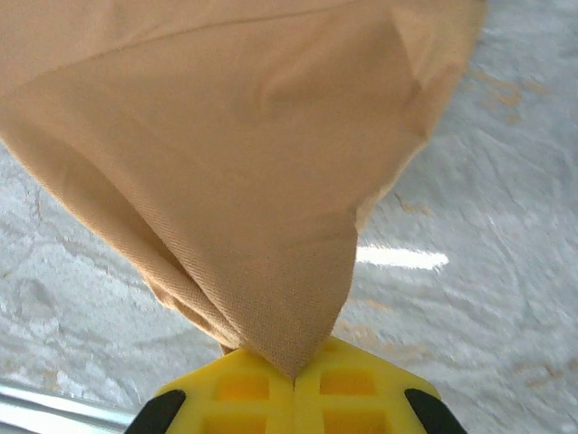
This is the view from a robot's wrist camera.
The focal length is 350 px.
Q: Find the distance between the surface at (363, 107) and the camera.
A: 13 centimetres
B: 37 centimetres
C: 22 centimetres
A: A: 13 centimetres
Q: camera to the surface at (158, 167) distance pls
A: 26 centimetres
B: 14 centimetres
C: 48 centimetres
D: 7 centimetres
A: B: 14 centimetres
Q: Out of the surface at (391, 45) and the surface at (524, 404), which one is the farther away?
A: the surface at (524, 404)
B: the surface at (391, 45)
A: A: the surface at (524, 404)
Q: Looking at this photo, what's the depth of the surface at (165, 128)?
A: 14 centimetres
B: 30 centimetres
A: A: 14 centimetres
